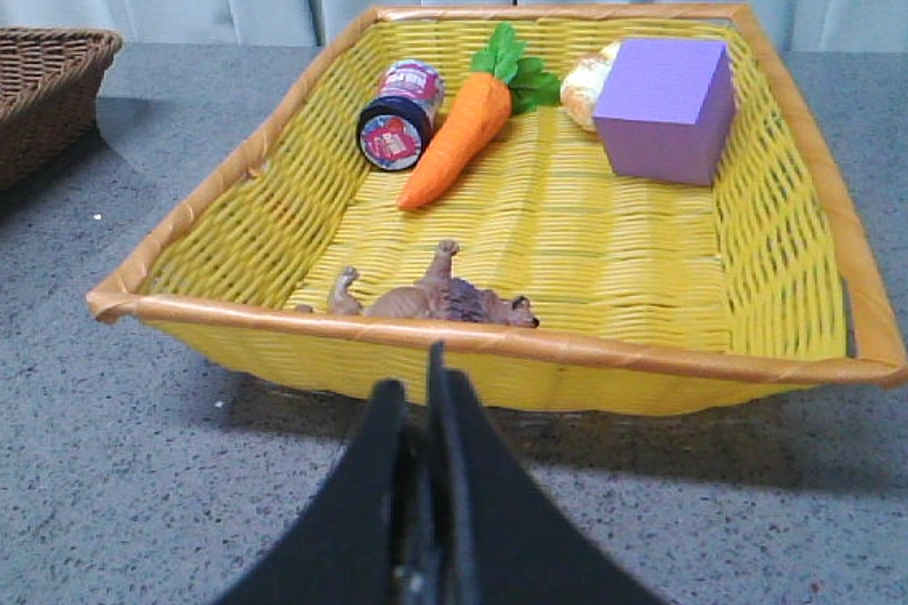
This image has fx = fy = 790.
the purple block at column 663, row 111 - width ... 0.08 m
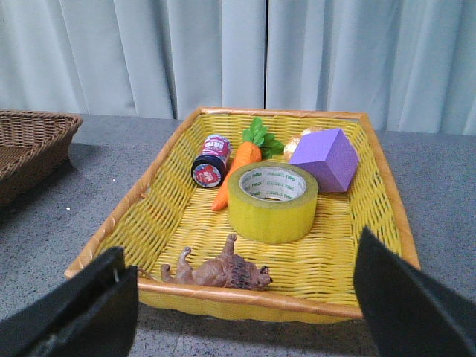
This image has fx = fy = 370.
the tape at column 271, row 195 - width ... 0.10 m
